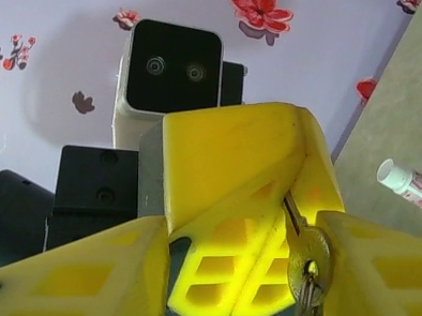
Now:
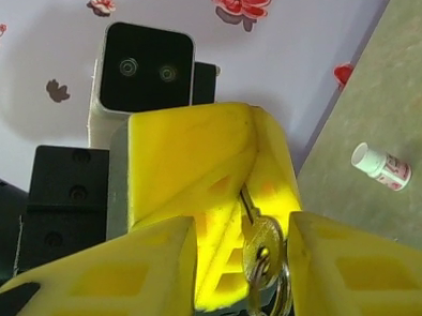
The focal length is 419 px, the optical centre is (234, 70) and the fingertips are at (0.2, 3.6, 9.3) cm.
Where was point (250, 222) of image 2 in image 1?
[296, 232]
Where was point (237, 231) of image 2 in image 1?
[279, 241]
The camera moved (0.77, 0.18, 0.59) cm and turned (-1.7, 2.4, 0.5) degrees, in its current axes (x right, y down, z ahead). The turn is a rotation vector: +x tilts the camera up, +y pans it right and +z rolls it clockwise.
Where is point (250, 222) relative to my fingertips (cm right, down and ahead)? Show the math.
Match in image 1: (296, 232)
Lens distortion: small
With the camera's turn undone = (296, 232) rotated by (1.7, -2.4, -0.5) degrees = (279, 217)
Shift in x = 279 − 250 = 29 px
Pixels from centre = 279 − 234 = 45 px
Depth = (focal length × move right − pixels from centre × move ahead) ÷ shift = (419 × 0.77 − 45 × 0.59) ÷ 29 = (322.63 − 26.55) ÷ 29 = 296.08 ÷ 29 = 10.2 cm
Right of the camera = (x − centre x) × depth ÷ focal length = (250 − 234) × 10.2 ÷ 419 = 0.4 cm
Down from the camera = (y − centre y) × depth ÷ focal length = (222 − 70) × 10.2 ÷ 419 = 3.7 cm
From the fingertips = (right, down, depth) − fingertips = (0.4, 3.7, 10.2) − (0.2, 3.6, 9.3) = (0.2, 0.1, 0.9) cm
Between the fingers? maybe
